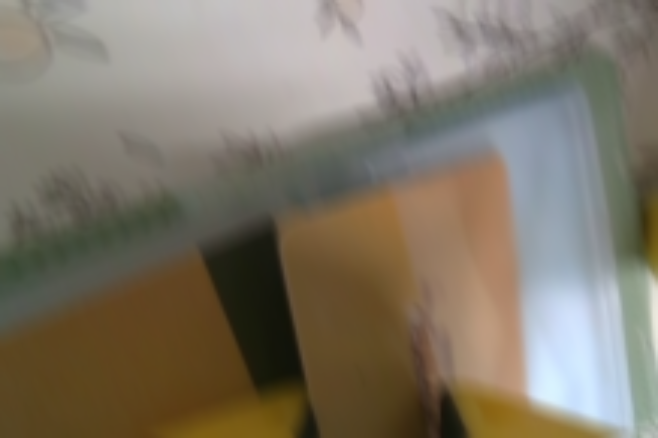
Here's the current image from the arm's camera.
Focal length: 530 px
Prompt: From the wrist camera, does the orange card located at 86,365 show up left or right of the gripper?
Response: Left

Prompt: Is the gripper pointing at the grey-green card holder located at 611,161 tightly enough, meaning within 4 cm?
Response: No

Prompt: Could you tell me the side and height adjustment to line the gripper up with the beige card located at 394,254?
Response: 0.2 cm right, 2.6 cm up

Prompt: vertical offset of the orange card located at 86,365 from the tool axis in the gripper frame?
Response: 1.8 cm up

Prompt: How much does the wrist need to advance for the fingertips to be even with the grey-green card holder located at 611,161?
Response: ~5.6 cm

